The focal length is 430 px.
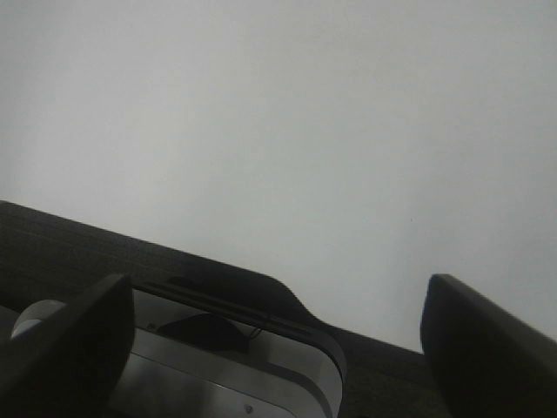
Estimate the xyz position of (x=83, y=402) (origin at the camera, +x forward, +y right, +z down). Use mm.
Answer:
(93, -41, 44)

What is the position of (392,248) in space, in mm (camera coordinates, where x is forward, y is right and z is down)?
(364, 94, 45)

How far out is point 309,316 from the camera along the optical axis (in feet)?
1.251

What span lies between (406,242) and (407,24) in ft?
0.618

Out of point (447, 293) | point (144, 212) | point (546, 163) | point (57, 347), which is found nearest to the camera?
point (57, 347)

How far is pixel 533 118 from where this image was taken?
344mm

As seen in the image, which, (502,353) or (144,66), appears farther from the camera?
(144,66)

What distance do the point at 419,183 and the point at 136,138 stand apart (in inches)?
10.63

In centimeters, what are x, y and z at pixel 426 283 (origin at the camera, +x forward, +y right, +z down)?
(35.1, 11.9, 7.2)

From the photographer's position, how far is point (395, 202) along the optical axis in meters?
0.369

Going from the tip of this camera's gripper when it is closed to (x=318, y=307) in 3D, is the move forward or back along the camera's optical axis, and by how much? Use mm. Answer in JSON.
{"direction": "forward", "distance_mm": 256}

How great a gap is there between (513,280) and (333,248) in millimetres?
140

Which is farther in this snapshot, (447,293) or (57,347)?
(447,293)

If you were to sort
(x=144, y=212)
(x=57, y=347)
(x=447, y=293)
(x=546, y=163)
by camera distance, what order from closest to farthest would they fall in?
(x=57, y=347)
(x=447, y=293)
(x=546, y=163)
(x=144, y=212)

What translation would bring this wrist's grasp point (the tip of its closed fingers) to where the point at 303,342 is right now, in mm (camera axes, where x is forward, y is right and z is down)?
(262, 21, 99)

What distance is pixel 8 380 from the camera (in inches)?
2.73

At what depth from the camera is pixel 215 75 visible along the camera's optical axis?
16.47 inches

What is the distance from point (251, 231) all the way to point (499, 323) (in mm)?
314

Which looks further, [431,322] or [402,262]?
[402,262]

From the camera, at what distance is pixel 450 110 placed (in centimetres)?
36.5

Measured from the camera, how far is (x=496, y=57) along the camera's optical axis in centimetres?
35.5

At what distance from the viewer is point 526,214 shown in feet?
1.116

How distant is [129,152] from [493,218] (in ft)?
1.094

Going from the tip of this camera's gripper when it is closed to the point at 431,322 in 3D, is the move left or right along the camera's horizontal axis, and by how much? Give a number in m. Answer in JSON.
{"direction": "right", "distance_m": 0.040}

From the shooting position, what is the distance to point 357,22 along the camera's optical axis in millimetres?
392

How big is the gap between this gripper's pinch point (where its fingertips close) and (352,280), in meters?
0.261

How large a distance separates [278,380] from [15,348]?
0.277 metres
